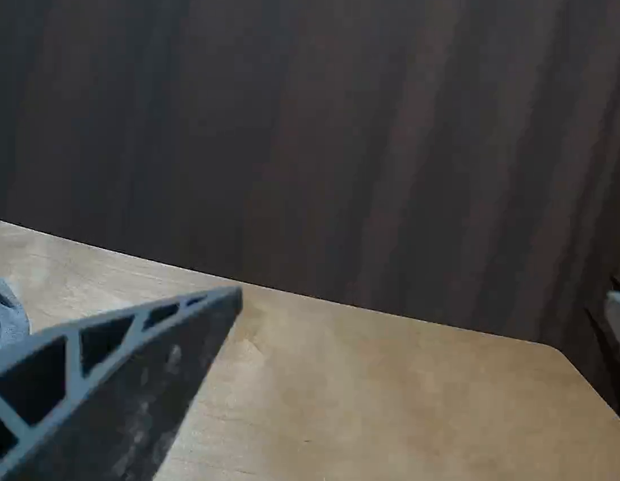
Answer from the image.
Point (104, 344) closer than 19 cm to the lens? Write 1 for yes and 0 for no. 1
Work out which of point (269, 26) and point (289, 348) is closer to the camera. point (289, 348)
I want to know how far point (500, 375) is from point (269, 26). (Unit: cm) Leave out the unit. 85.5
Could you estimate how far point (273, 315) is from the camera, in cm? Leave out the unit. 52.2
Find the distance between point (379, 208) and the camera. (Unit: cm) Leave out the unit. 118.6
